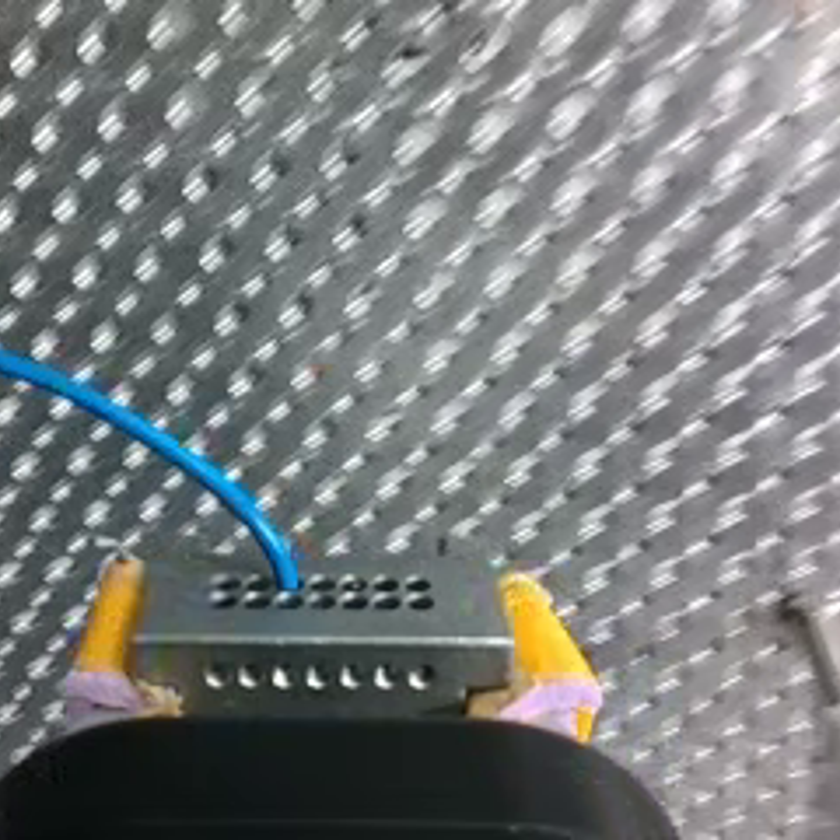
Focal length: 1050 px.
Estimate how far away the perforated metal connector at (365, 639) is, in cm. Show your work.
Actual span ≈ 4.2 cm
Edges: (141, 633), (509, 643)
Span in pixels = √((509 - 141)² + (643 - 633)²) = 368 px
Distance = focal length × actual span / span in pixels = 1050 × 4.2 / 368 = 12.0 cm
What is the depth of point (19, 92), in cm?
29.4
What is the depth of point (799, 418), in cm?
30.0
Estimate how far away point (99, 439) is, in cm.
34.0
